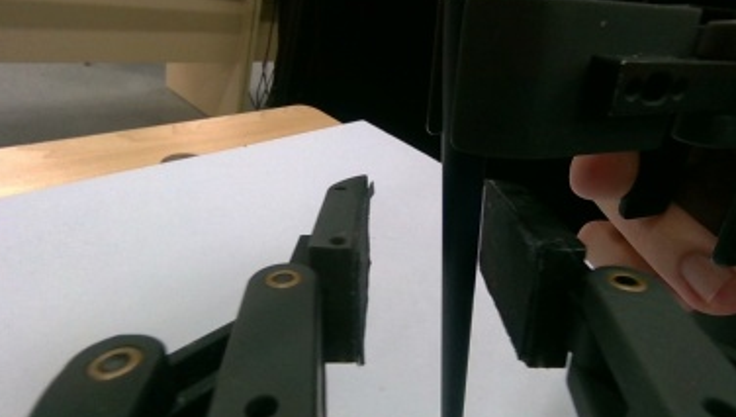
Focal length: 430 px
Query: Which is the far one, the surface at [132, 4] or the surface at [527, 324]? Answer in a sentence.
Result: I'd go with the surface at [132, 4].
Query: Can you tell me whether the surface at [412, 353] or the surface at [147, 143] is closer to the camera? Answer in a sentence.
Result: The surface at [412, 353] is nearer.
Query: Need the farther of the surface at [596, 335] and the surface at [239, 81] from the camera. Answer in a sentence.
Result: The surface at [239, 81] sits farther back.
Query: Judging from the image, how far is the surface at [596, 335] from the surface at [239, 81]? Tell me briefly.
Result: Roughly 73.3 in in a straight line.
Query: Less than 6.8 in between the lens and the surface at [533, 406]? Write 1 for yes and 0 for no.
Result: 0
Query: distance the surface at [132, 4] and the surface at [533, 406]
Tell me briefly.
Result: Looks like 62.9 in.
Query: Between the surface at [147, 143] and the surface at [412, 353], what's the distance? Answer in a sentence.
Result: They're about 13.1 in apart.
